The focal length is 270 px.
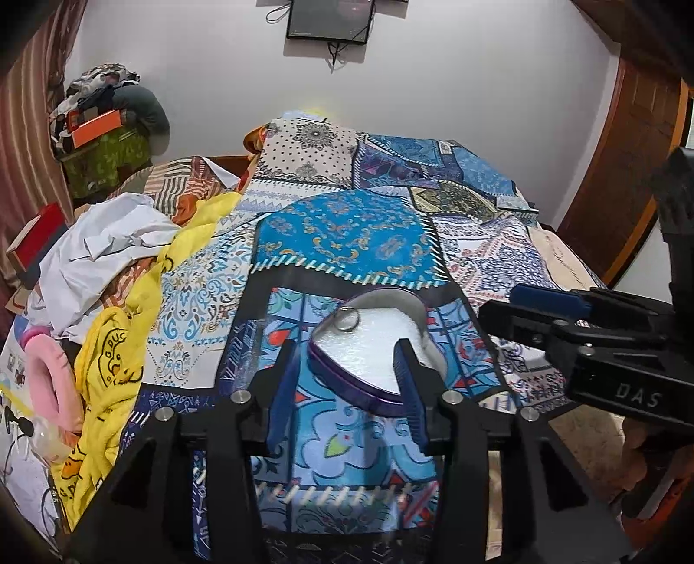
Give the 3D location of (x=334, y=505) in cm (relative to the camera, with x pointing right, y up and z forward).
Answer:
(-0.8, -13.3, 11.6)

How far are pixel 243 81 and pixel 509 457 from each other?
5.236ft

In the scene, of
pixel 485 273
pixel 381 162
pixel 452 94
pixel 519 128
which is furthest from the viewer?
pixel 519 128

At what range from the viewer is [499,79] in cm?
104.9

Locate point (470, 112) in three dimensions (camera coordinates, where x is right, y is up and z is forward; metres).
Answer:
(0.734, 0.999, 1.233)

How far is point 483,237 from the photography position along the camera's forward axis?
1.115 feet

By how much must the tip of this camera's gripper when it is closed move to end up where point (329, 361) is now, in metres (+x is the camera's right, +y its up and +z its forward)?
(-0.011, -0.018, 0.038)

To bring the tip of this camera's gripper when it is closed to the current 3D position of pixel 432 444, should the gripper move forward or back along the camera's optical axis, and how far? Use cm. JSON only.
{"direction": "back", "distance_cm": 6.8}

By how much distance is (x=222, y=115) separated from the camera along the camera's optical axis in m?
1.156

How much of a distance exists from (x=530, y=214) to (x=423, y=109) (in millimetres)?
1035

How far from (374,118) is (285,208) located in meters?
1.276

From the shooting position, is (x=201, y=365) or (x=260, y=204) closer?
(x=201, y=365)

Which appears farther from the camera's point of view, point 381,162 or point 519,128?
point 519,128

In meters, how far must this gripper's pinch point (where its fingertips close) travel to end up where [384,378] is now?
0.056

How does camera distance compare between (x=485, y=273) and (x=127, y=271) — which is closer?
(x=485, y=273)

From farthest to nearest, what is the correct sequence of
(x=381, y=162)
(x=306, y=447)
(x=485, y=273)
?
1. (x=381, y=162)
2. (x=485, y=273)
3. (x=306, y=447)

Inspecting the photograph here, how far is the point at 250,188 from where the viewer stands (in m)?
0.514

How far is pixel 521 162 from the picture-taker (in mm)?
1457

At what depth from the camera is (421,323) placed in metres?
0.208

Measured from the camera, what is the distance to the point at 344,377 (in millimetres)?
165

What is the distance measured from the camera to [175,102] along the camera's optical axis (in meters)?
1.023

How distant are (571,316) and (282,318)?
0.709ft

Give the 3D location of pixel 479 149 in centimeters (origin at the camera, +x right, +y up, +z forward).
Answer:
(85.0, 84.2, 140.9)

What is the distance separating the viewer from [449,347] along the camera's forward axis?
0.219 meters

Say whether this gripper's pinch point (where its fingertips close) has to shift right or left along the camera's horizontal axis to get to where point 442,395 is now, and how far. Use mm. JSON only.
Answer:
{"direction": "right", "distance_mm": 30}

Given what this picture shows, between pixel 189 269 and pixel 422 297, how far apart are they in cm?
25.1

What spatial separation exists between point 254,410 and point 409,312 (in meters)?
0.171
